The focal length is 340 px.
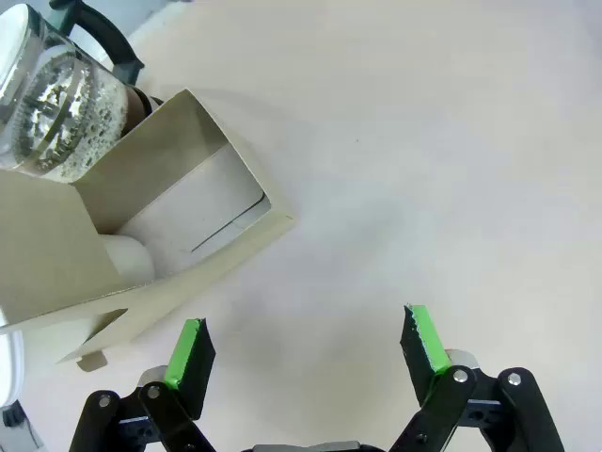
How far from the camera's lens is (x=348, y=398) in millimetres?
229

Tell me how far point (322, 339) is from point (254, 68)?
221 millimetres

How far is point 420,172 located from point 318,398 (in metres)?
0.18

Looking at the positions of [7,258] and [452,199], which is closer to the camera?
[7,258]

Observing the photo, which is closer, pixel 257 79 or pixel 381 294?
pixel 381 294

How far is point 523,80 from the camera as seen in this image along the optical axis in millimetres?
225

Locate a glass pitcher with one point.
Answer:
(52, 104)

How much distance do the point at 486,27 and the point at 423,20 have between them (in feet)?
0.20

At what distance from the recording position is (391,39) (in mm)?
245

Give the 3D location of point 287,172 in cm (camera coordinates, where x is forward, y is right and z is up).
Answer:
(24.9, -1.0, 4.3)

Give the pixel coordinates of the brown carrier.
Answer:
(56, 245)

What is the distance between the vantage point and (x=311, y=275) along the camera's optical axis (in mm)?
240

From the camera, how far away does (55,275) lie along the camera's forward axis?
0.389 feet

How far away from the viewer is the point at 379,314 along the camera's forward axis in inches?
9.09

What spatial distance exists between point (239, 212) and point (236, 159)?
0.04 m

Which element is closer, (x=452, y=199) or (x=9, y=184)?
(x=9, y=184)

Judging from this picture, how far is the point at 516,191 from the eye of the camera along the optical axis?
0.726ft

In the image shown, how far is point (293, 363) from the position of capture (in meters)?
0.24

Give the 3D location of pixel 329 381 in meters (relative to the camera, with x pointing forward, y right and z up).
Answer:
(0.232, 0.021, -0.110)
